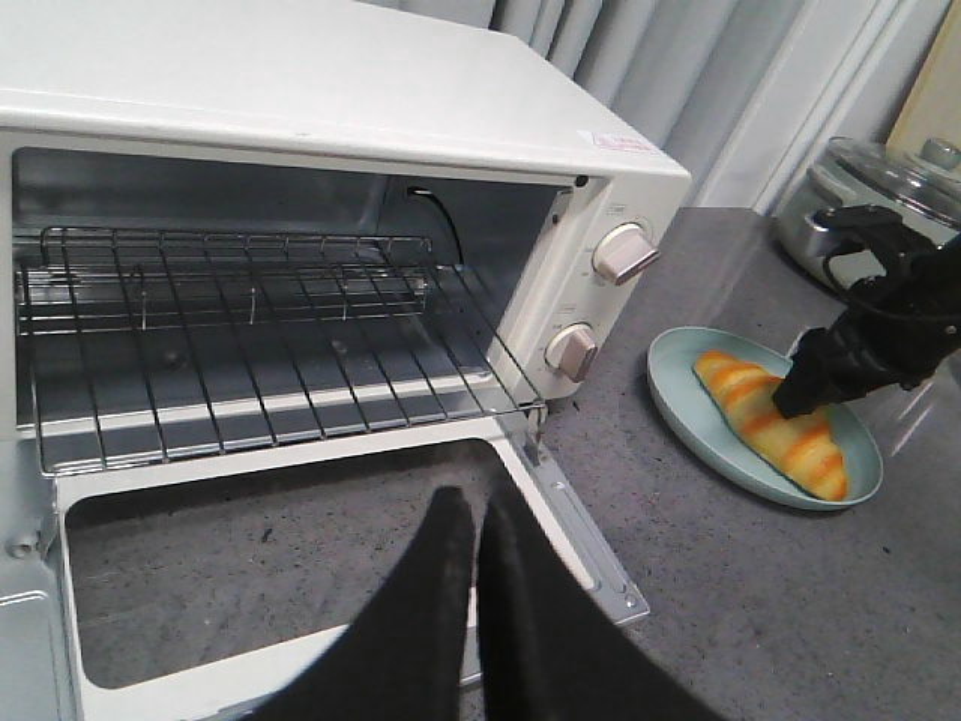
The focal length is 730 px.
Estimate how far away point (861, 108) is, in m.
1.016
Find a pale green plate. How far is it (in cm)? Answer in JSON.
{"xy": [682, 398], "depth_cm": 58.2}
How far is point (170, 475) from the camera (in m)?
0.339
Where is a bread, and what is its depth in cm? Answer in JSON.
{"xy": [799, 446], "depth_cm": 54.0}
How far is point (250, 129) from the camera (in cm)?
28.0
